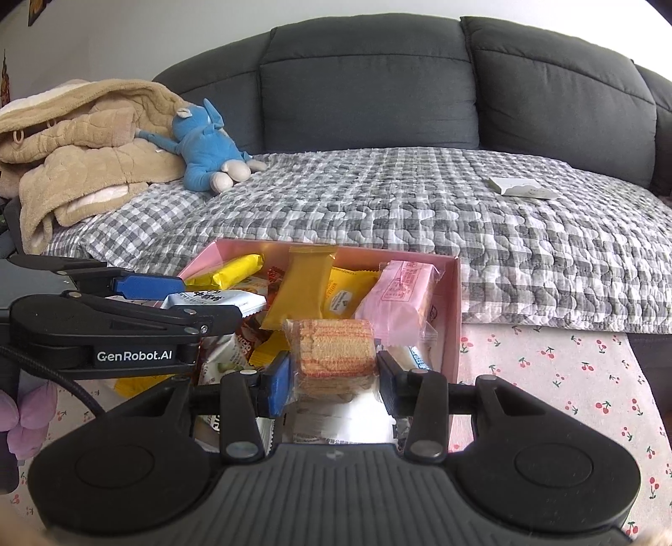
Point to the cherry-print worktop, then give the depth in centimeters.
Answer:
(546, 378), 20.8 centimeters

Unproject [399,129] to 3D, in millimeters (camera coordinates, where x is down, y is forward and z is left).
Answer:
(-368, 664, -156)

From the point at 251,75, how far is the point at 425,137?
541 millimetres

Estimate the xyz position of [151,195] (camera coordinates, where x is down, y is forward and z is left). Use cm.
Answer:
(-18.9, 56.0, 38.2)

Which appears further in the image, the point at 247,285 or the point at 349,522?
the point at 247,285

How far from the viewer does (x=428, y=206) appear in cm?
32.9

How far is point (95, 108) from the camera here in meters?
0.595

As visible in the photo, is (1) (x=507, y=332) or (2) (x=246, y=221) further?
(2) (x=246, y=221)

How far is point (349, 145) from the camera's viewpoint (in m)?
0.707

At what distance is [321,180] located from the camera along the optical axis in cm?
51.5

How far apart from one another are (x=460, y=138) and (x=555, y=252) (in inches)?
20.58

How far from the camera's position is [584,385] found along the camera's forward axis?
0.190 metres

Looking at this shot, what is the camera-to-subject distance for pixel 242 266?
0.939ft

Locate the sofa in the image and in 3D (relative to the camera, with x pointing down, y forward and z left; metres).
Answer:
(370,97), at (-0.456, 0.656, -0.090)

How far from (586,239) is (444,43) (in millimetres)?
682

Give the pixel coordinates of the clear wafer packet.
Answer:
[332,353]

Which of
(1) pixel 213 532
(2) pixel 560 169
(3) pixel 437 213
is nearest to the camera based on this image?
(1) pixel 213 532

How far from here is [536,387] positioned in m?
0.204

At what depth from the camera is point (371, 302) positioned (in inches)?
7.17

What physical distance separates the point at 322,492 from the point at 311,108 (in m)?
0.813
